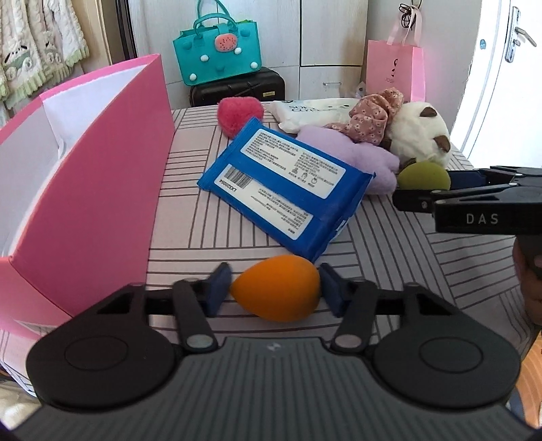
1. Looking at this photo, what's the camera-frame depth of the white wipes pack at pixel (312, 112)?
About 11.0in.
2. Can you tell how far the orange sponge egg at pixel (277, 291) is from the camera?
About 4.9in.
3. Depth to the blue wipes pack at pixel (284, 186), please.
About 7.8in.
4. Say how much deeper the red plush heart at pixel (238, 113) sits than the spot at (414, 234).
About 3.2in.
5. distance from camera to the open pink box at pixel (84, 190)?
About 3.9in.
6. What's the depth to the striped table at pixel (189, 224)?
About 7.9in.
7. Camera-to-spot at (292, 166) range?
About 8.0in.
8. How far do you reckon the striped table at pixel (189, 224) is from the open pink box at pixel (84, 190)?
About 4.2in.
